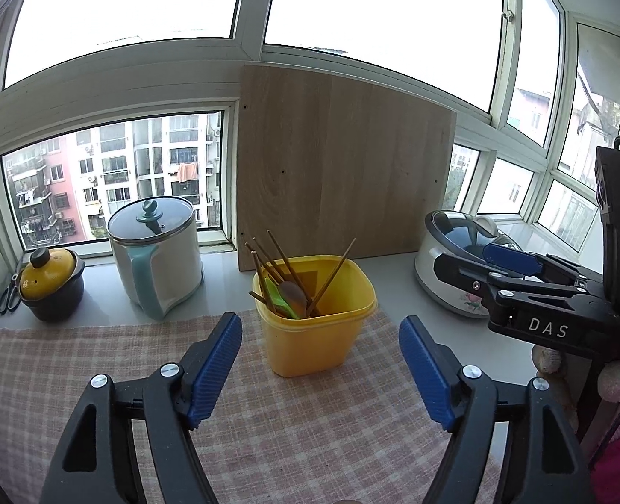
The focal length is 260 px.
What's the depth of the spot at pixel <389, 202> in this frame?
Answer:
~60.5 centimeters
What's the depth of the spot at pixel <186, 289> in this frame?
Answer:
~43.4 centimeters
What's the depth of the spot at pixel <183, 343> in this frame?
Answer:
~36.9 centimeters
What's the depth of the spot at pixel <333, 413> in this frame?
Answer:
~31.0 centimeters
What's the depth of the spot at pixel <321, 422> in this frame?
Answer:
~29.7 centimeters
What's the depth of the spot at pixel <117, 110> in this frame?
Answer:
~34.4 centimeters
